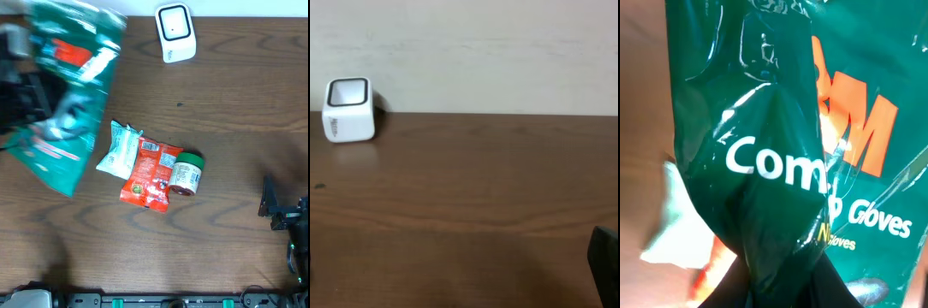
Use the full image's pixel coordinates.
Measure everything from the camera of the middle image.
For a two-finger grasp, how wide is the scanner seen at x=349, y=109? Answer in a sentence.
A grasp on the scanner seen at x=349, y=109 requires a jaw opening of about 8.9 cm.
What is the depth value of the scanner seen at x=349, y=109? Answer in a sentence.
Measured from the camera, the scanner seen at x=349, y=109 is 48.6 cm away.
